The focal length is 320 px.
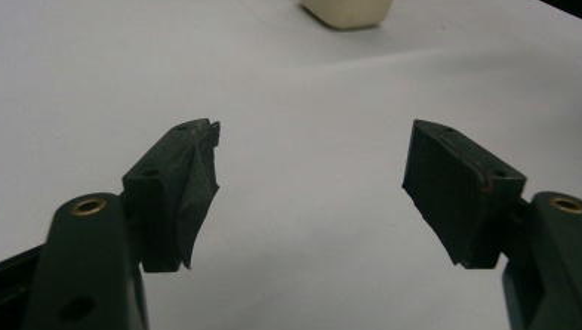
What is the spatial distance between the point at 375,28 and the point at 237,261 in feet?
0.981

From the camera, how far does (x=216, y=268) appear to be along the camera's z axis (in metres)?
0.139

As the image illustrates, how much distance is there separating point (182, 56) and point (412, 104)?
0.184 meters

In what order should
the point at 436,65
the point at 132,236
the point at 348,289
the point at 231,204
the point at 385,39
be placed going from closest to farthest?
the point at 132,236 < the point at 348,289 < the point at 231,204 < the point at 436,65 < the point at 385,39

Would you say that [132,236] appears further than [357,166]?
No

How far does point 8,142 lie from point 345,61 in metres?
0.242

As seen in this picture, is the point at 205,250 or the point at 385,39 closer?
the point at 205,250

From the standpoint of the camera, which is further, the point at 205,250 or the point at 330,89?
the point at 330,89

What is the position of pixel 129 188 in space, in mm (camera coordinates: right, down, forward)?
(-37, 5, 74)

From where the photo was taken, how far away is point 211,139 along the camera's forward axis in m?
0.105

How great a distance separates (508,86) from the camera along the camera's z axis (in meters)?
0.305

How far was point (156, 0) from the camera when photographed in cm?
30.5

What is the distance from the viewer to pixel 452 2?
457 millimetres

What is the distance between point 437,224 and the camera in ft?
0.302

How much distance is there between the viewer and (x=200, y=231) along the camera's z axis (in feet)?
0.493

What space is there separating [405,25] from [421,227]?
0.915ft

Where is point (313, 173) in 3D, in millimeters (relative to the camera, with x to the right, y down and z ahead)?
(13, 5, 186)

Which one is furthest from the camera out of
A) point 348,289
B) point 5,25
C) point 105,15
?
point 105,15

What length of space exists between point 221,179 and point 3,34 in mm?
203

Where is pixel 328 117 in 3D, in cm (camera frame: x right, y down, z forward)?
(2.6, -3.3, 22.5)

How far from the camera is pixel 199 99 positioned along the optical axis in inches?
8.47

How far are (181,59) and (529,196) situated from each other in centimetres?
26.1

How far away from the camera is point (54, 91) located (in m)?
0.198
